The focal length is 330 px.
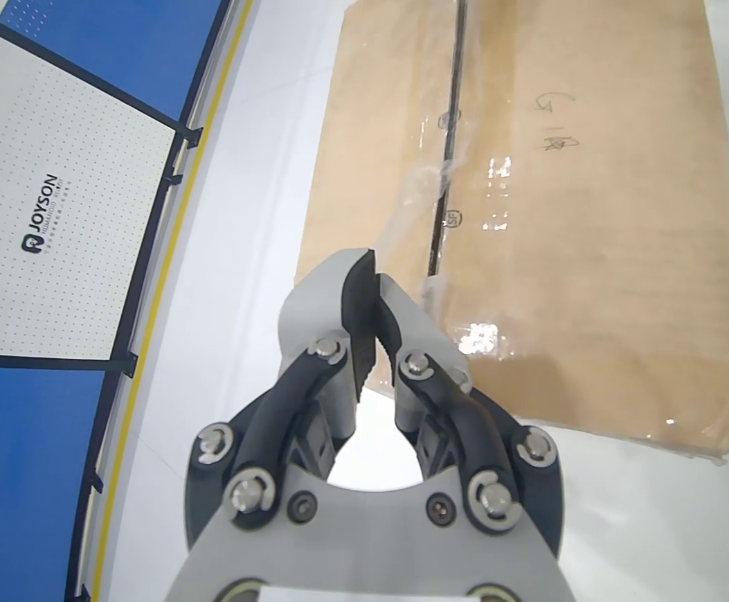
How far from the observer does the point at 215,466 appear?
7.2cm

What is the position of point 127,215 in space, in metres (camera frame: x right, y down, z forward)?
(-1.388, -0.498, 1.867)

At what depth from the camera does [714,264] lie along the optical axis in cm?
11.1

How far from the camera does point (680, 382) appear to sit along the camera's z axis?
4.45 inches

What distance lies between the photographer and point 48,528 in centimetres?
172.8

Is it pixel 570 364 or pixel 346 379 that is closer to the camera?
pixel 346 379

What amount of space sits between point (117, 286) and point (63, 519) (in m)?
1.324

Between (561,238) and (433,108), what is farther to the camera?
(433,108)

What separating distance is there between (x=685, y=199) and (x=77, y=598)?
10.155ft

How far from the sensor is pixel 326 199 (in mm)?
236

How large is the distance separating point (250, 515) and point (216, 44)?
114.16 inches

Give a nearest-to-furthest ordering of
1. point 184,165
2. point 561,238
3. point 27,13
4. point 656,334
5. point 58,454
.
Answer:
point 656,334, point 561,238, point 27,13, point 58,454, point 184,165

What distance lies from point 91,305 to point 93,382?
1.432 feet

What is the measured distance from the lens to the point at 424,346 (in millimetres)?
105

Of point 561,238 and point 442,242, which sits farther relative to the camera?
point 442,242

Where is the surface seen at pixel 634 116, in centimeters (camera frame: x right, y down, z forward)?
(11.9, -8.1, 13.2)

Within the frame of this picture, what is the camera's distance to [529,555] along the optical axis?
0.177ft

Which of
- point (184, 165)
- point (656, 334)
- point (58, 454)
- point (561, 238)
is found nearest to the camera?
point (656, 334)

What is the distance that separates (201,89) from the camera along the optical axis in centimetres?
207.2

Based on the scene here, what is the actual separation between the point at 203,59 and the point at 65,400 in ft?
7.306

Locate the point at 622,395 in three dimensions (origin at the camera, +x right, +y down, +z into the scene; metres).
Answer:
(0.097, 0.036, 0.122)

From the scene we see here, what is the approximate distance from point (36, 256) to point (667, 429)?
228.8cm

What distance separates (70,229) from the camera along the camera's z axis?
166.8 cm
